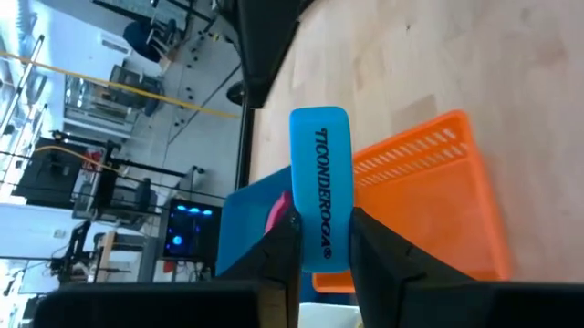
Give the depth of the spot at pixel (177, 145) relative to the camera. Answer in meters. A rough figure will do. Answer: 4.53 meters
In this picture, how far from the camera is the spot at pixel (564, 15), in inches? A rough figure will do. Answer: 8 inches
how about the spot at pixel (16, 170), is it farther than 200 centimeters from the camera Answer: yes
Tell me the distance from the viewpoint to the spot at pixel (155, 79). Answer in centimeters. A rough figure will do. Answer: 432 centimeters
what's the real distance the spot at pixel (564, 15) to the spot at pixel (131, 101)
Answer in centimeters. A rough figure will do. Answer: 463 centimeters
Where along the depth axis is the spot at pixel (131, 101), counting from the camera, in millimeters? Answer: 4056 millimeters
